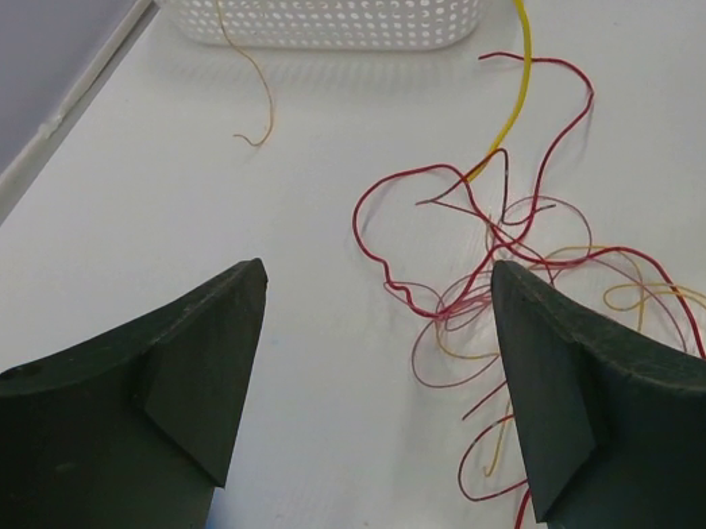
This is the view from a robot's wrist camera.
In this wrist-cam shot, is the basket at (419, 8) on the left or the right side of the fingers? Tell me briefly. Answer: right
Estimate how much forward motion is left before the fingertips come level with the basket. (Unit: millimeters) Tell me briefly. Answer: Around 294 millimetres forward.
